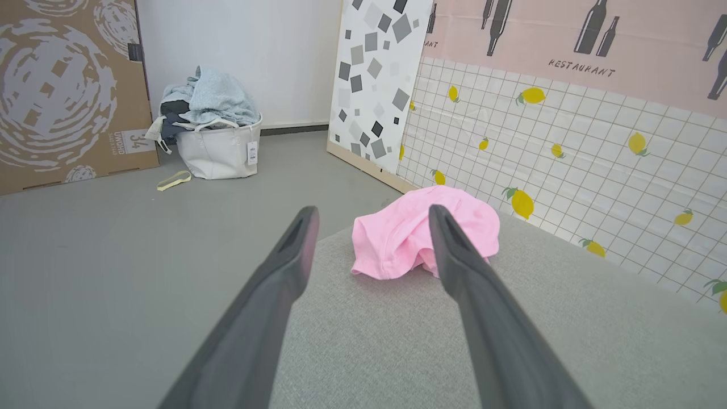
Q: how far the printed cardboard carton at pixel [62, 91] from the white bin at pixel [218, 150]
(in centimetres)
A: Best guess: 61.5 centimetres.
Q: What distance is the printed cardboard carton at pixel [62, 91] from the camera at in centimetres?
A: 102.8 centimetres.
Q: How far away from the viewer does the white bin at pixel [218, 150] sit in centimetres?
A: About 124.5 centimetres.
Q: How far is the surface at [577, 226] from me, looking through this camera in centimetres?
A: 88.3 centimetres from the camera.
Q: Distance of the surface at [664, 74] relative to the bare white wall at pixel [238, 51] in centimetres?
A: 177.4 centimetres or so.
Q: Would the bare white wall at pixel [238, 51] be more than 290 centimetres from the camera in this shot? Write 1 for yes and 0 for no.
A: 0
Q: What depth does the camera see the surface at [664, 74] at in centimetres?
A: Roughly 66.5 centimetres from the viewpoint.
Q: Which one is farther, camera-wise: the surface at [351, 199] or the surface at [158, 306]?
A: That's the surface at [351, 199].
